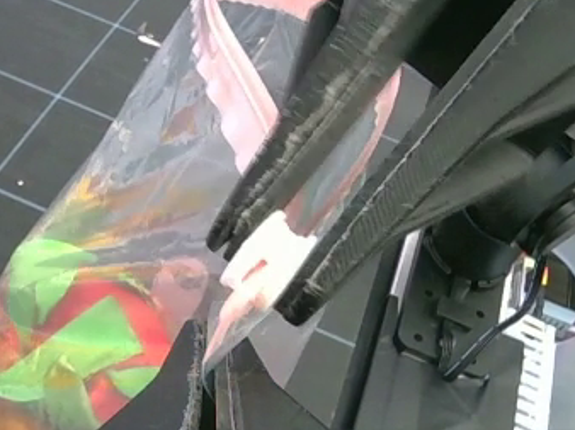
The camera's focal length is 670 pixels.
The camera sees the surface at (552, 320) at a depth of 52.0 centimetres.
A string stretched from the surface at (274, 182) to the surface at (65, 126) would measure 45.2 centimetres.
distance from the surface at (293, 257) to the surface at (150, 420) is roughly 3.4 centimetres
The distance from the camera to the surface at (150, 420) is 8.7 centimetres.
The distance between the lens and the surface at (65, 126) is 51.7 centimetres.
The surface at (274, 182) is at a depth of 10.4 centimetres.
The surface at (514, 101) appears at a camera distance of 10.1 centimetres.
